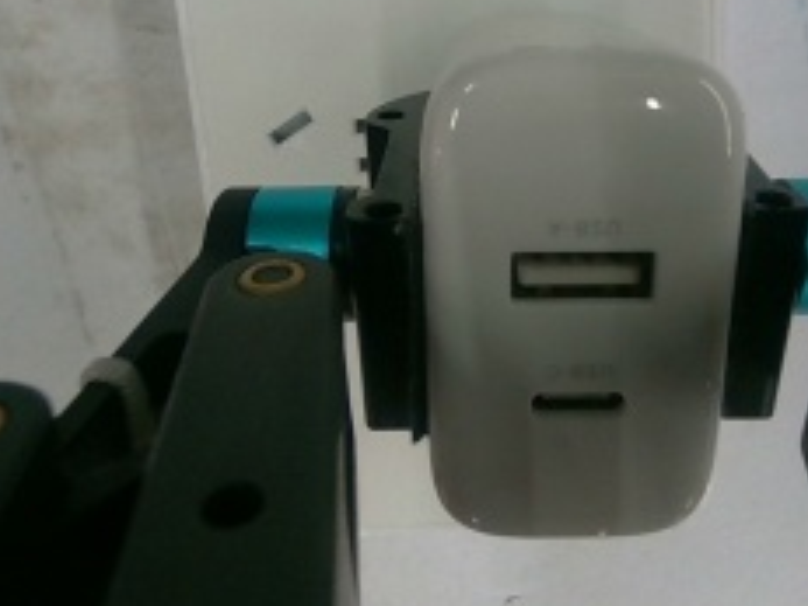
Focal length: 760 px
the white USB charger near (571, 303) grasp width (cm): 3
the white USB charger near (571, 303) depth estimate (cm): 8
